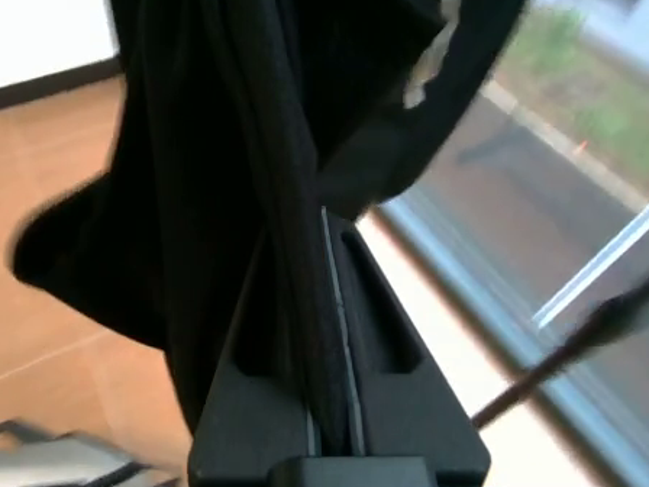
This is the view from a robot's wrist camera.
- measured depth of pixel (x=632, y=367): 1.2 m
- Distance (pixel (x=122, y=416), pixel (x=494, y=358)): 1.0 m
- viewer distance to pixel (x=122, y=416): 1.1 m
- distance from camera to pixel (x=21, y=181): 1.4 m
- camera depth of pixel (x=561, y=303): 1.3 m
